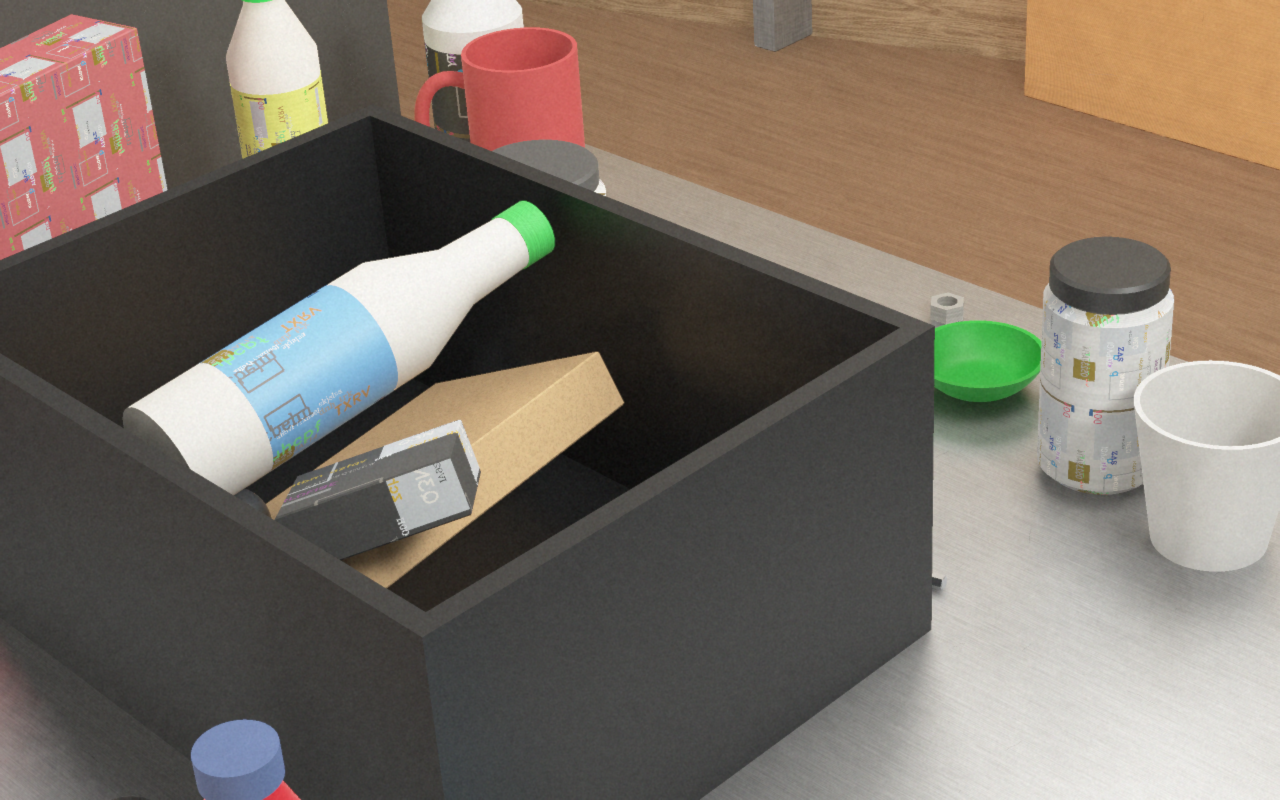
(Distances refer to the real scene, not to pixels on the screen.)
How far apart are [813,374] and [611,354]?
147 mm

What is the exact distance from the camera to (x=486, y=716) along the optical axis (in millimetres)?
858

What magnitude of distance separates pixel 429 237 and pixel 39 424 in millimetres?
303

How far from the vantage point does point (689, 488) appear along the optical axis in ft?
2.957

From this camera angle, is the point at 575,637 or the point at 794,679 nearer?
the point at 575,637

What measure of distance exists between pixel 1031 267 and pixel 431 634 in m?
2.423

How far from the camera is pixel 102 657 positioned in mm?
1054

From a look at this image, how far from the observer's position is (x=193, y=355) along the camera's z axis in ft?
3.924

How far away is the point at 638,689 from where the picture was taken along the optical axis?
923 millimetres

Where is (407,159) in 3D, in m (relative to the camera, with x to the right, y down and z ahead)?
(-0.128, -0.132, 1.219)

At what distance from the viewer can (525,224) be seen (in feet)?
3.627

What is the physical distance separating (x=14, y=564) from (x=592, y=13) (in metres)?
3.104

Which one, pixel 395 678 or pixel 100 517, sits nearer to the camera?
pixel 395 678

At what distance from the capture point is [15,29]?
1.478 m

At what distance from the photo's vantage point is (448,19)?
149.2cm

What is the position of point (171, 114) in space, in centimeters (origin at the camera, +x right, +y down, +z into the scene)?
(-33.7, -20.5, 159.2)

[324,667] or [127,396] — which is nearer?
[324,667]
